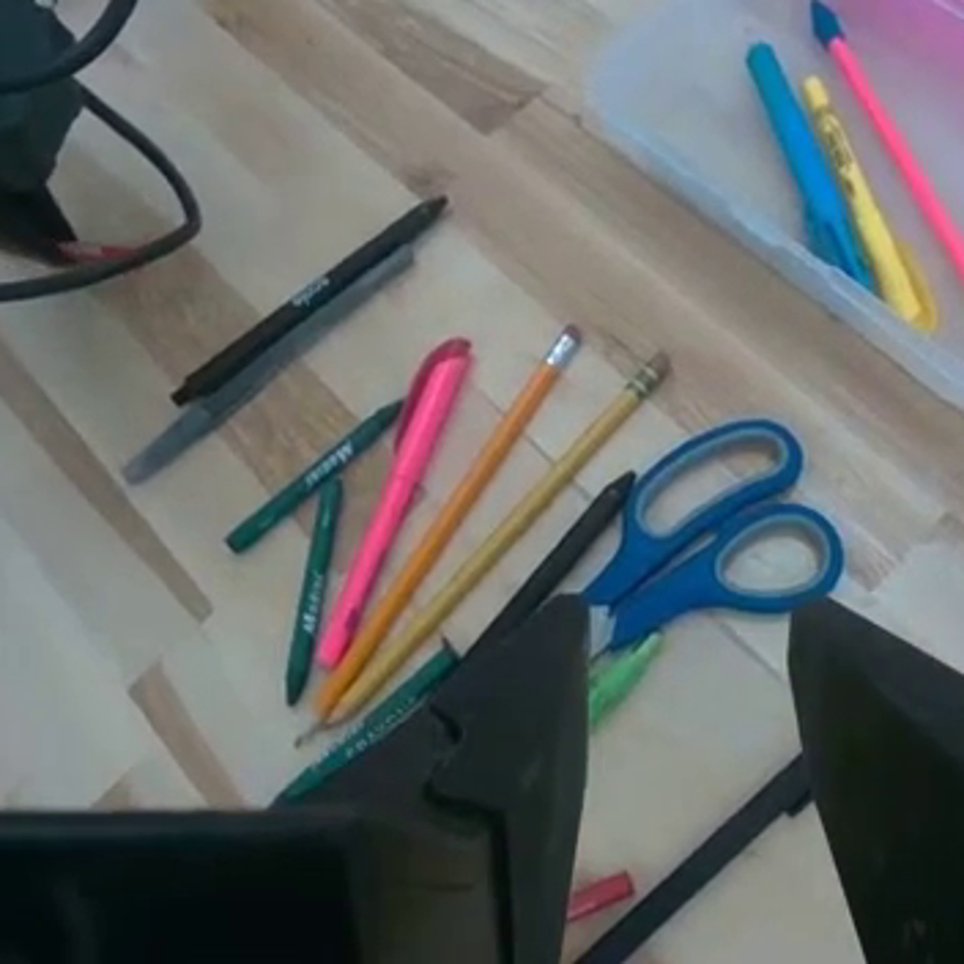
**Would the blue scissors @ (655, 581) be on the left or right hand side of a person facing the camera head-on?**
left

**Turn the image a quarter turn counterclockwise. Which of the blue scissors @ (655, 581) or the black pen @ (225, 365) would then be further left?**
the black pen

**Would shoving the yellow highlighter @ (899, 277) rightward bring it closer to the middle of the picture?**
no

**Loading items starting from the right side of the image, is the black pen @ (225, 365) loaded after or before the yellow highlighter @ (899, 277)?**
after

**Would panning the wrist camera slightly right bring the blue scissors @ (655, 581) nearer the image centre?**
yes

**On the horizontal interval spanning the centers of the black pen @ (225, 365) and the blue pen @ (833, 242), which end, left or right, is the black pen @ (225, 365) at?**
left

